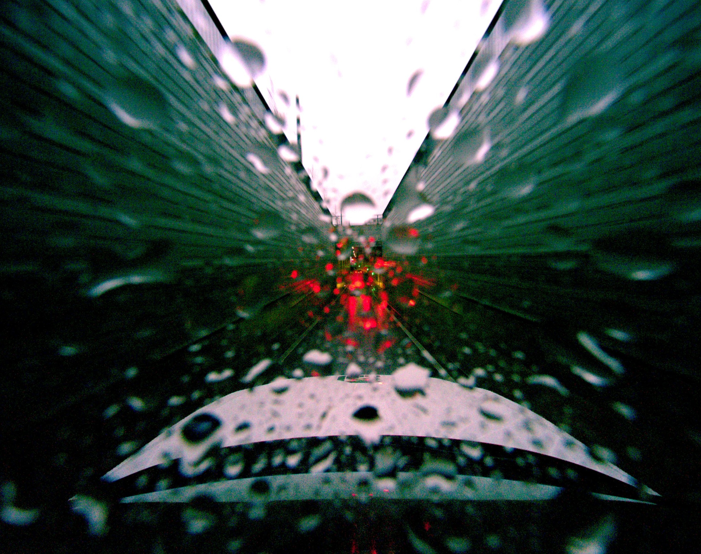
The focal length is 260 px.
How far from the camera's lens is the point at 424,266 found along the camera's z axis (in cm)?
1028

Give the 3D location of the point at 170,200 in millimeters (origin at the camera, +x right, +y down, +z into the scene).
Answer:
(-2232, -896, 3162)

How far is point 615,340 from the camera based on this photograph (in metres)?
2.69

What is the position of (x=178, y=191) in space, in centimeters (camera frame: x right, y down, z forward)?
(-229, -107, 340)

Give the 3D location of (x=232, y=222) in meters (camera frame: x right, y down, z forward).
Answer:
(-2.23, -0.94, 4.76)

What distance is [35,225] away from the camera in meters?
1.85

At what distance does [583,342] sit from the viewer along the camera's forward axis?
309cm

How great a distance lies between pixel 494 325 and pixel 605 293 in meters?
2.42

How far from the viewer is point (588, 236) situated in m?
2.94

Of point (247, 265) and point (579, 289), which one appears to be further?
point (247, 265)

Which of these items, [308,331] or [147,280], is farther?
[308,331]

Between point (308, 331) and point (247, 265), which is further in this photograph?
point (308, 331)

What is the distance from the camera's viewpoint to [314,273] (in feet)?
45.7

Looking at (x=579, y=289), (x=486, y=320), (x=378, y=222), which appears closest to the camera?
(x=579, y=289)

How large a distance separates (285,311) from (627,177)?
7.52 meters

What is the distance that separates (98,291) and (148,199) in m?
1.11

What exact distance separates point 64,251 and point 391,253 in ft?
60.5

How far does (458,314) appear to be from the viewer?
22.8ft

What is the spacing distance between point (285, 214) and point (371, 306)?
45.7ft

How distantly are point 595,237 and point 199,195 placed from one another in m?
5.01

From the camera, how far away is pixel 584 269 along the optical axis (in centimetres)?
301

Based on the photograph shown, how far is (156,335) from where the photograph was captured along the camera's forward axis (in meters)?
2.90

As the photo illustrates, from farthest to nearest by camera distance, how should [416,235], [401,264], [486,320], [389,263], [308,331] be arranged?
[389,263], [401,264], [416,235], [308,331], [486,320]
